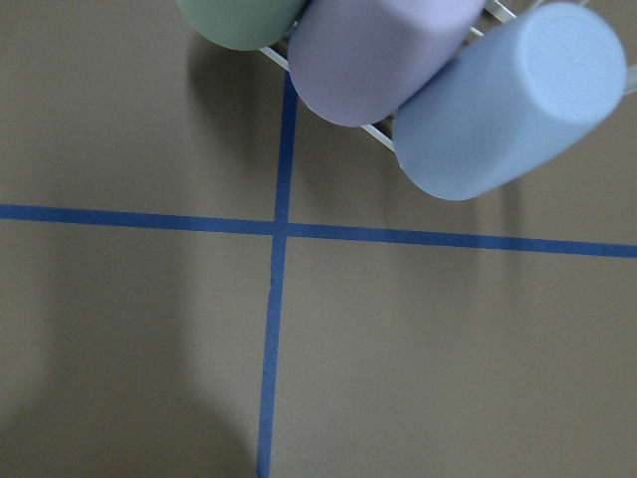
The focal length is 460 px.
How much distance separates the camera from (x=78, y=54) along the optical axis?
0.312 m

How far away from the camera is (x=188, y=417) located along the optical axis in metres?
0.331

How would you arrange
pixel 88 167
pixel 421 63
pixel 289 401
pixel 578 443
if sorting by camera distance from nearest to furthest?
pixel 421 63 < pixel 88 167 < pixel 289 401 < pixel 578 443

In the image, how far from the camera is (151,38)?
0.317 metres

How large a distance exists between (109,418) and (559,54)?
34.6cm

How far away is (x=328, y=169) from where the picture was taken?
13.17 inches

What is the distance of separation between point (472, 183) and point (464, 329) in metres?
0.149

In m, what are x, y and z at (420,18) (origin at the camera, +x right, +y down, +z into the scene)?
(0.039, -0.085, 0.179)

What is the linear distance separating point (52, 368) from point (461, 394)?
0.298 m

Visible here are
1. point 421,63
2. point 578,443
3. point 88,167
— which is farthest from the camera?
point 578,443

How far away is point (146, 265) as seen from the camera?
1.061 ft

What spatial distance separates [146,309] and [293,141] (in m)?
0.158

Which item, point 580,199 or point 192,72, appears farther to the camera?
point 580,199

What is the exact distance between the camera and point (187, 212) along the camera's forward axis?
0.325 meters

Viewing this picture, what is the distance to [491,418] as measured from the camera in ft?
1.167

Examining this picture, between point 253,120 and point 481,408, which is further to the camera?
point 481,408

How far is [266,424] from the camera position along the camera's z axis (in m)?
0.337

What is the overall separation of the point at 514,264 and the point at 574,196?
0.234ft

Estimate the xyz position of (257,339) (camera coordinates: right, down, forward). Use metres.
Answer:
(-0.045, 0.074, 0.334)

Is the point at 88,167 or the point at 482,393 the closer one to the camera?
the point at 88,167

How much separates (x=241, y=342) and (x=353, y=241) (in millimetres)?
110

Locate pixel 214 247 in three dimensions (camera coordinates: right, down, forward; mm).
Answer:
(-75, 7, 328)

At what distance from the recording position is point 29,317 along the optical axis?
31.6 centimetres
